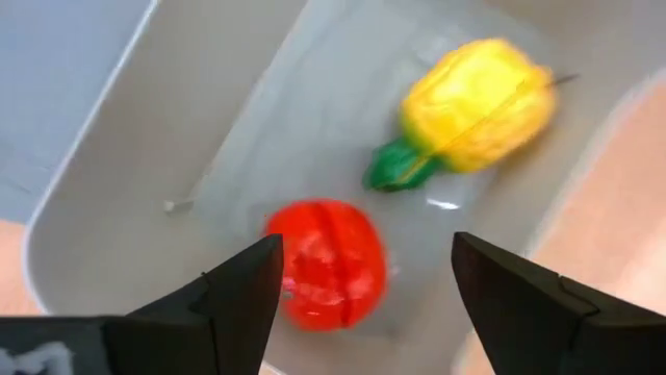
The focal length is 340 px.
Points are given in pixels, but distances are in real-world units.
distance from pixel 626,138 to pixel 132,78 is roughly 226 mm
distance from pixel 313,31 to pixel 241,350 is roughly 149 mm
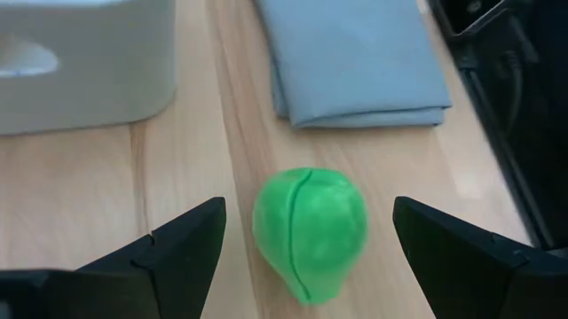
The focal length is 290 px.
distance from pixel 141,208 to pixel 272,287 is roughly 73 mm
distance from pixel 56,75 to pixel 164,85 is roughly 42 mm
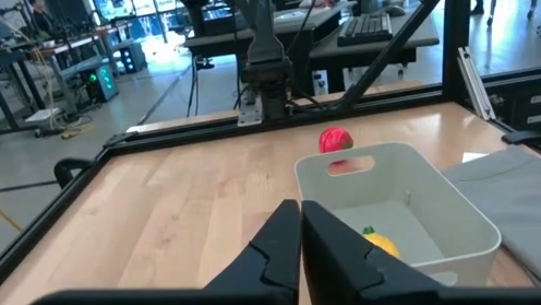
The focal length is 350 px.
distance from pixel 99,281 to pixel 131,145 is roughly 384 mm
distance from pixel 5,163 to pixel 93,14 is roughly 2020 mm
